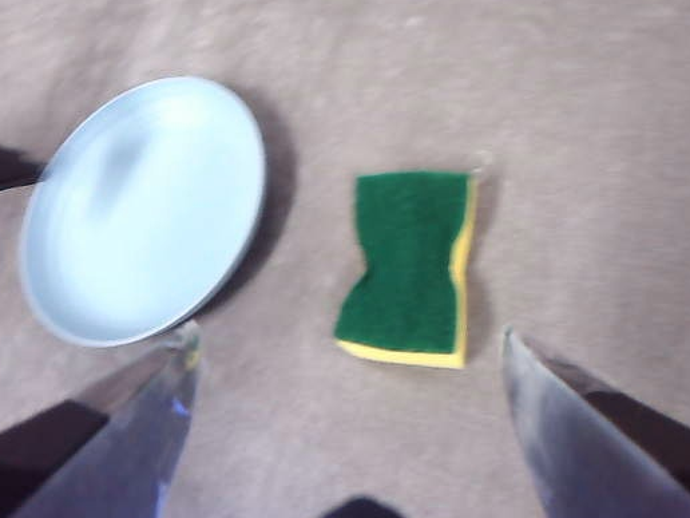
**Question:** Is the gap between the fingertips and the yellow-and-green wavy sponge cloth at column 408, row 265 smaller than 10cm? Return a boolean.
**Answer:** false

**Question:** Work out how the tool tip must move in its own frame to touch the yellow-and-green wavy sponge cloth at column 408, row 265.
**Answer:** 3.0cm right, 6.0cm down and 17.0cm forward

